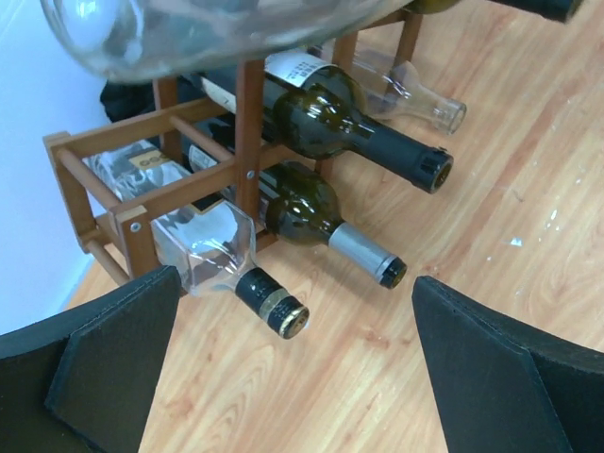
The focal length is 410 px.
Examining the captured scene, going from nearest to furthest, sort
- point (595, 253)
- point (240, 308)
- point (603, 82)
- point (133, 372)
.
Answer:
point (133, 372)
point (595, 253)
point (603, 82)
point (240, 308)

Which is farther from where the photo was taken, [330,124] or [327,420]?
[327,420]

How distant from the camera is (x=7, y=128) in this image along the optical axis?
47.2 centimetres

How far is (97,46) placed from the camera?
201mm

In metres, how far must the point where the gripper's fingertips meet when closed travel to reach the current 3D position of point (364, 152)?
0.18

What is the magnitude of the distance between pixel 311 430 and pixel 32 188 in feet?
1.52

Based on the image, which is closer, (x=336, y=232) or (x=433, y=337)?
(x=433, y=337)

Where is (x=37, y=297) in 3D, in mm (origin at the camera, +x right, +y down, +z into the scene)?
(-408, 110, 616)

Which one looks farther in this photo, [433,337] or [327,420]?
[327,420]

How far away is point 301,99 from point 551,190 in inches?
10.19

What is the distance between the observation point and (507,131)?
1.369ft

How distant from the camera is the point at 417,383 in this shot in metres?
0.40

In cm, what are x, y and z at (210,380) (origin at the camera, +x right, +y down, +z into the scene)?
(-11.1, 18.9, 49.4)

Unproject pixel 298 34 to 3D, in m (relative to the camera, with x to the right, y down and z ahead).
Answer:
(-0.002, -0.089, 0.189)

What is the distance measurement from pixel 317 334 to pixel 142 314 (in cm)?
35.6

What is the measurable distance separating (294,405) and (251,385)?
0.192ft

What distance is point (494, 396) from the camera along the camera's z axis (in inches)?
3.50

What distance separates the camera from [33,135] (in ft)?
1.63

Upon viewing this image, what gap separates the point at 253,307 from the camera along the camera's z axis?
30.6 centimetres

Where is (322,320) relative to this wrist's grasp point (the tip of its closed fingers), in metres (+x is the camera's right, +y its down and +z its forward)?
(0.025, 0.085, 0.304)

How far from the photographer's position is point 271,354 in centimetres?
46.9

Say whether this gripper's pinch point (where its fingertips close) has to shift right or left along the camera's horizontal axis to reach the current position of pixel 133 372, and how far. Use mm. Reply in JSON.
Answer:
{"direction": "left", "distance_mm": 43}

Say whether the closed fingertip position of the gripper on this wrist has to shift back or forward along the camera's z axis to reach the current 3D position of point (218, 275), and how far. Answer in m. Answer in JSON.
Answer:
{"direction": "forward", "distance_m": 0.172}

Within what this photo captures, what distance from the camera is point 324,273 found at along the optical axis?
1.528 ft

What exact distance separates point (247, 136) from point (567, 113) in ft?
1.03

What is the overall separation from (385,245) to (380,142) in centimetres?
17.5

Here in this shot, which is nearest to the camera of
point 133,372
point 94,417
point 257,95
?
point 94,417
